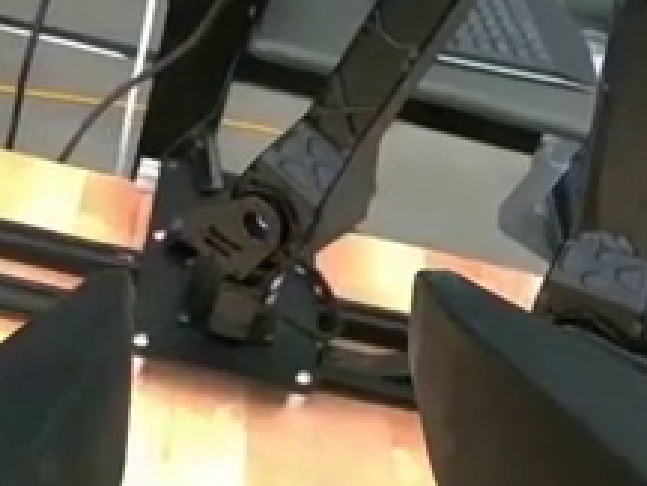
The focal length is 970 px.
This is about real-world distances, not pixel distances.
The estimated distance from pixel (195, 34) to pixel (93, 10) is 1.979 m.
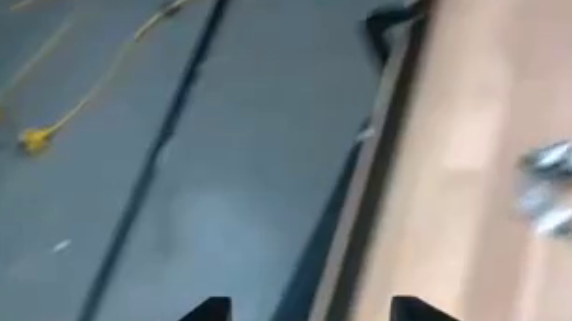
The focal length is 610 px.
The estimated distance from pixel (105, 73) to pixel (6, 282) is 0.974 m.
